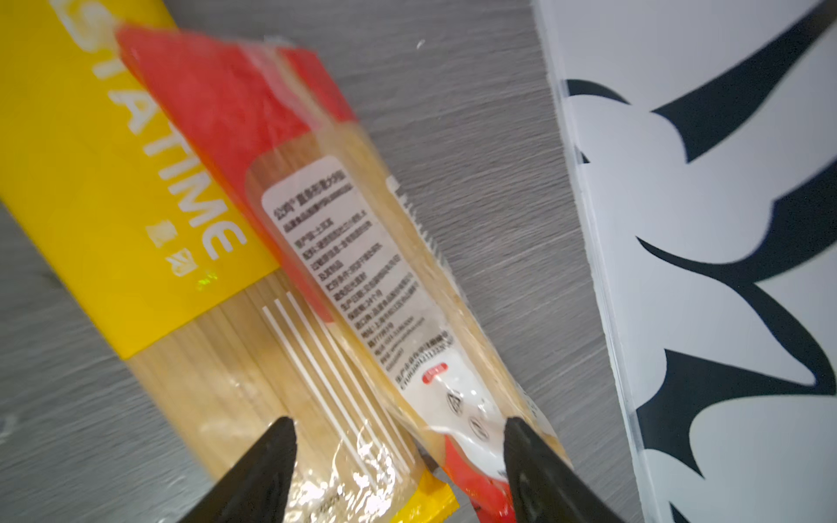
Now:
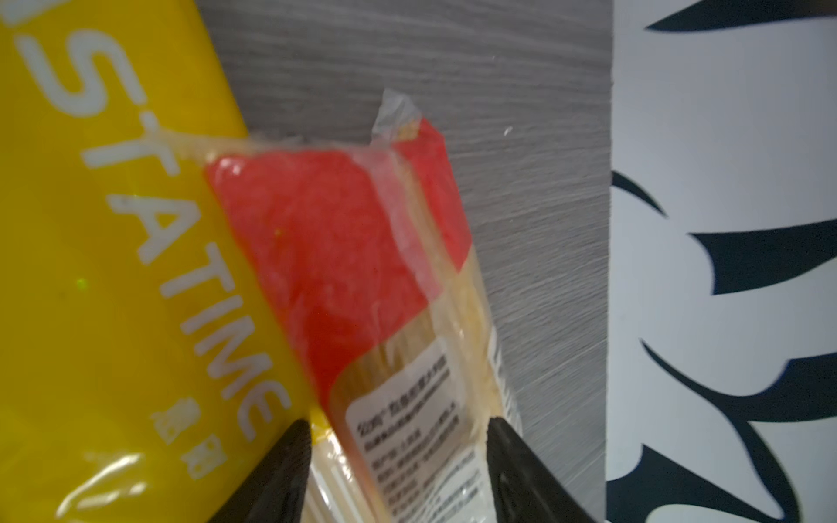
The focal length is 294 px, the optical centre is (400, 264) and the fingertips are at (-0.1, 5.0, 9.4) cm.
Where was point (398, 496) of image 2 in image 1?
[327, 272]
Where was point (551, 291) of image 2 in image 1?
[498, 181]
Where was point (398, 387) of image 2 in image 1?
[300, 183]
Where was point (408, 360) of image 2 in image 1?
[304, 164]
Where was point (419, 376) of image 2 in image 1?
[318, 178]
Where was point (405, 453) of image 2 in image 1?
[322, 236]
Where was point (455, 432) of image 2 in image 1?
[370, 231]
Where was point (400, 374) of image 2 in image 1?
[300, 173]
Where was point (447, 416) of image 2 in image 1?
[359, 218]
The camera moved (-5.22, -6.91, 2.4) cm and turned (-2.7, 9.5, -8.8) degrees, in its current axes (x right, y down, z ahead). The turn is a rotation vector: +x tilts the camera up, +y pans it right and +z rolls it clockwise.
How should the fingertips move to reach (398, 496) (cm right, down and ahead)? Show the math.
Match in image 1: (327, 272)
Lens distortion: small
Corrected for the turn = (327, 272) rotated by (2.7, -9.5, 8.8) degrees = (273, 242)
Parallax in y = 242 − 496 = -254 px
Pixels from centre = 242 − 264 = -22 px
Depth = (focal length × move down − pixels from centre × move ahead) ÷ parallax = (294 × (-6.91) − (-22) × 2.4) ÷ (-254) = (-2031.54 − (-52.8)) ÷ (-254) = -1978.74 ÷ (-254) = 7.8 cm
Right of the camera ≈ 0.0 cm
Down from the camera ≈ 5.8 cm
Offset = (right, down, depth) − fingertips = (0.0, 5.8, 7.8) − (-0.1, 5.0, 9.4) = (0.1, 0.8, -1.6) cm
If I closed now, would that point be between the fingertips? yes
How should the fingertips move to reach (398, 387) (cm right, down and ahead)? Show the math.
Match in image 1: (300, 183)
Lens distortion: small
Corrected for the turn = (300, 183) rotated by (2.7, -9.5, 8.8) degrees = (256, 142)
Parallax in y = 142 − 387 = -245 px
Pixels from centre = 142 − 264 = -122 px
Depth = (focal length × move down − pixels from centre × move ahead) ÷ parallax = (294 × (-6.91) − (-122) × 2.4) ÷ (-245) = (-2031.54 − (-292.8)) ÷ (-245) = -1738.74 ÷ (-245) = 7.1 cm
Right of the camera ≈ 0.0 cm
Down from the camera ≈ 2.8 cm
Offset = (right, down, depth) − fingertips = (0.0, 2.8, 7.1) − (-0.1, 5.0, 9.4) = (0.1, -2.2, -2.3) cm
If I closed now, would that point be between the fingertips? no
